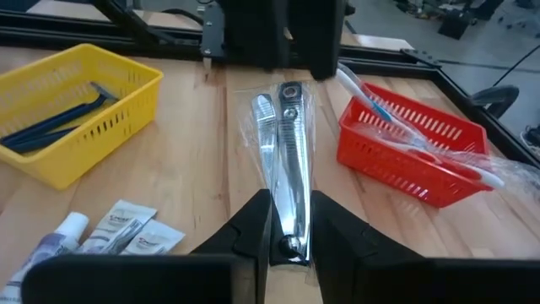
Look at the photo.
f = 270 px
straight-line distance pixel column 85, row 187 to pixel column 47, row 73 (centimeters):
13.5
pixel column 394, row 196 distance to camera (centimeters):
29.8
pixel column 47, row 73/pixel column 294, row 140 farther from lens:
pixel column 47, row 73
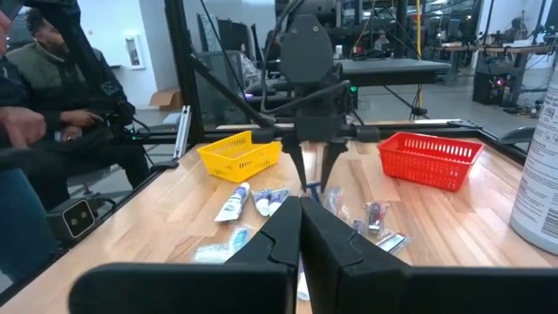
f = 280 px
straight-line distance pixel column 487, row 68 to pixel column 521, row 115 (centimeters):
86.2
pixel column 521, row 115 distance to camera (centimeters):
360.9
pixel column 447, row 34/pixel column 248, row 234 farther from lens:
pixel column 447, row 34
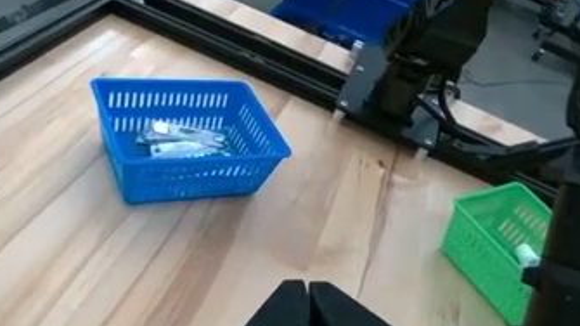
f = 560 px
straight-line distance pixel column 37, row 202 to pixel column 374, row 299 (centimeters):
28.7
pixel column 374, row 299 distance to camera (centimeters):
47.2
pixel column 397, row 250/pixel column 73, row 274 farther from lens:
pixel column 397, row 250
